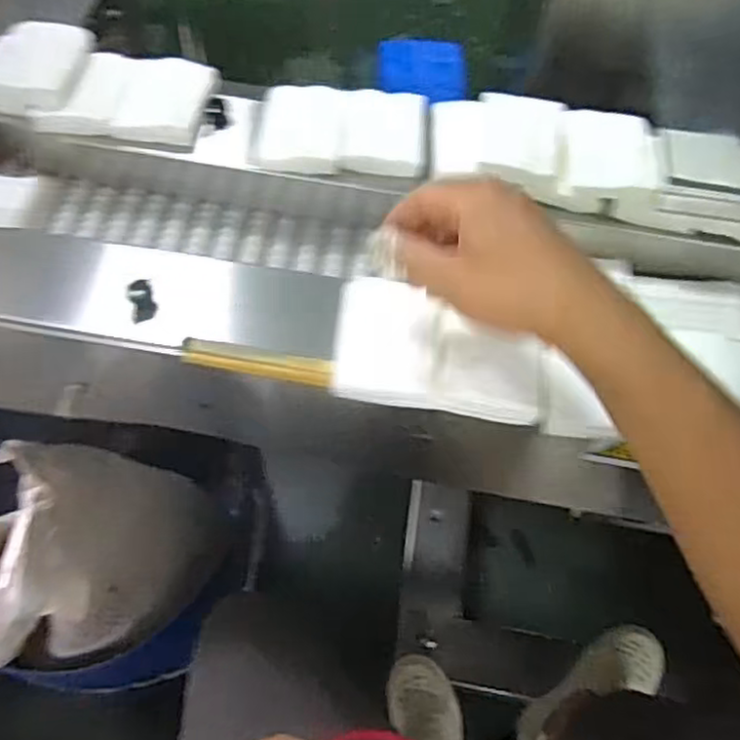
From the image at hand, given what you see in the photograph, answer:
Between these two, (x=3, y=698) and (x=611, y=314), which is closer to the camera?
(x=611, y=314)

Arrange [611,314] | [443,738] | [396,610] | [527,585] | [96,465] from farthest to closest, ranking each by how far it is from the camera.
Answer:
1. [527,585]
2. [396,610]
3. [443,738]
4. [96,465]
5. [611,314]

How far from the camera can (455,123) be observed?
0.644 metres

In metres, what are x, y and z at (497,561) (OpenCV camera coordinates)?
(0.267, 0.405, 1.431)

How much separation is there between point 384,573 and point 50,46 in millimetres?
933

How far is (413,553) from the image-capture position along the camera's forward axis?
121.3 centimetres

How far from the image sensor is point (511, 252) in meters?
0.360

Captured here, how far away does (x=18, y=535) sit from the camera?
26.97 inches

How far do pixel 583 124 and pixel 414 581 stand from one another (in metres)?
0.842

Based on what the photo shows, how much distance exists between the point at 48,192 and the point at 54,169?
0.94 inches

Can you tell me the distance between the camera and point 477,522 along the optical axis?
1.445m

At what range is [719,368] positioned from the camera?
512mm

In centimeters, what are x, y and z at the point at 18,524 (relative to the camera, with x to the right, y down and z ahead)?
(-38.2, 16.7, 70.2)

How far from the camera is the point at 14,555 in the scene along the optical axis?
2.200 feet

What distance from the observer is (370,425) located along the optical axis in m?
1.205

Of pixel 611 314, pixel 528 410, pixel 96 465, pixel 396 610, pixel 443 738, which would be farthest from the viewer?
pixel 396 610

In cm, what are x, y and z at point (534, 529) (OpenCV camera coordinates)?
(33.6, 33.0, 139.4)

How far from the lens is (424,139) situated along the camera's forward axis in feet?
2.083

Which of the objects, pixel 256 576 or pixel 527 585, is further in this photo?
pixel 527 585

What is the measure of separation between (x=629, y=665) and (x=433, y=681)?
1.011ft

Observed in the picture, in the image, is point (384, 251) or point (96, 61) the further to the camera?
point (96, 61)

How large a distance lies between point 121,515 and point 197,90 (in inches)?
20.49

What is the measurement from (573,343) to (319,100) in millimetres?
408
